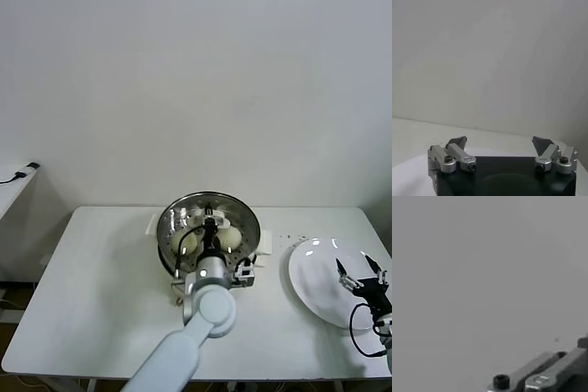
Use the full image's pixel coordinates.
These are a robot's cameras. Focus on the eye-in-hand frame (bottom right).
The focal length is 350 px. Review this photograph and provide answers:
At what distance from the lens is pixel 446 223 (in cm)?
49.9

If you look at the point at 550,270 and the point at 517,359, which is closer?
the point at 550,270

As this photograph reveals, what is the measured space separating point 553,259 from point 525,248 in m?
0.040

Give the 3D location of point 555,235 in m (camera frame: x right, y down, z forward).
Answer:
(0.086, -0.077, 0.464)

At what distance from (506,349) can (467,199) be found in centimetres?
21.4

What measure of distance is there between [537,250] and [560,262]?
3.6cm

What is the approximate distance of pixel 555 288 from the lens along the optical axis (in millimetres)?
479

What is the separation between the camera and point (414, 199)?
0.503m

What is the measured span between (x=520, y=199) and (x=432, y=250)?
13.9cm

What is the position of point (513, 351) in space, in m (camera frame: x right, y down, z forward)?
(0.035, 0.080, 0.513)

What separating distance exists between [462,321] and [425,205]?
0.164 metres

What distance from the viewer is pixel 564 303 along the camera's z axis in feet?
1.577

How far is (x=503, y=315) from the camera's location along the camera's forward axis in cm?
50.5

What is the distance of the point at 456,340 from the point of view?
1.739 feet

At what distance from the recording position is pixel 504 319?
1.660 ft

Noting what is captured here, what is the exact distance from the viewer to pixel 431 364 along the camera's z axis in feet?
1.794

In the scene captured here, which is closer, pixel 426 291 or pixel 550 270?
pixel 550 270

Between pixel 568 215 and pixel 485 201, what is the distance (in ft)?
0.370

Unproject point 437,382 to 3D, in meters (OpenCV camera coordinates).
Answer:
(-0.070, 0.123, 0.551)

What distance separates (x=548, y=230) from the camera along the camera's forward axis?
46.5cm
